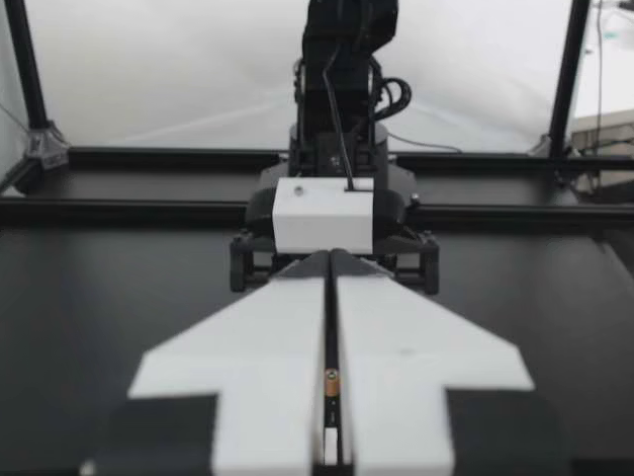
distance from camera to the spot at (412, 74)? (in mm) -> It's roughly 892 mm from the lens.
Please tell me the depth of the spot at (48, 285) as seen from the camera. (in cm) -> Its depth is about 66.2 cm.
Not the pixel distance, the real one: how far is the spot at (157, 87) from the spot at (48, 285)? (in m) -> Around 0.367 m, point to point.
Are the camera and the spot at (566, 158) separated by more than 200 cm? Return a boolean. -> false
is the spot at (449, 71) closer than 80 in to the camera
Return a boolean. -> true
